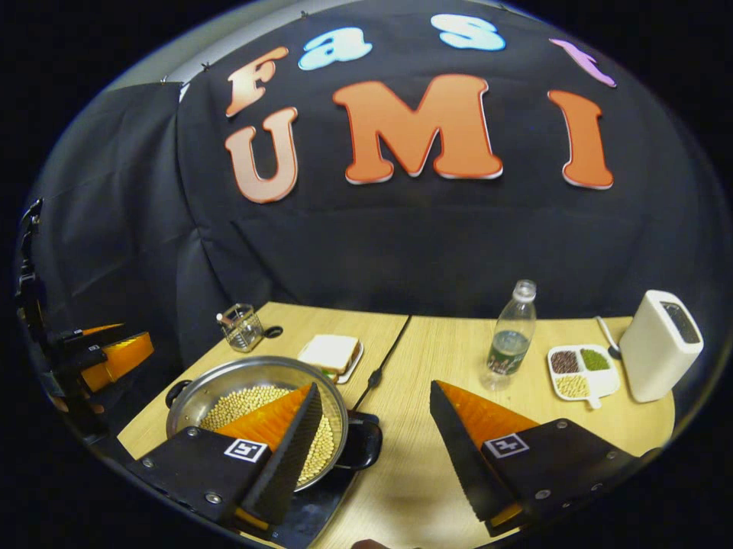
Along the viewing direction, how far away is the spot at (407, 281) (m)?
0.653m.

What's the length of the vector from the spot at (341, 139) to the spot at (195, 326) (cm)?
92.9cm.

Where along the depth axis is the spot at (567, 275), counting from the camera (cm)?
49.6cm.

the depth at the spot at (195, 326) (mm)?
837mm.

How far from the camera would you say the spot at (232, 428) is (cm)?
8.1cm.

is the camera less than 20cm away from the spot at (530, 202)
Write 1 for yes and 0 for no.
0

